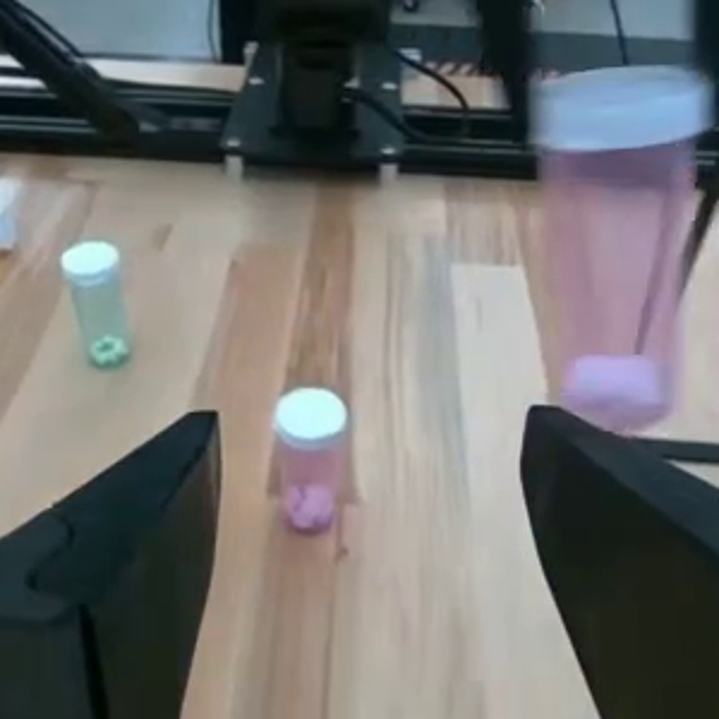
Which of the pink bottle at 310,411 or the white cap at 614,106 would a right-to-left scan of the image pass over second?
the pink bottle
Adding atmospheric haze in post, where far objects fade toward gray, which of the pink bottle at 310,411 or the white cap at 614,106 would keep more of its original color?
the white cap
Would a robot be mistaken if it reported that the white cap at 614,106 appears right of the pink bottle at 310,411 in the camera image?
no
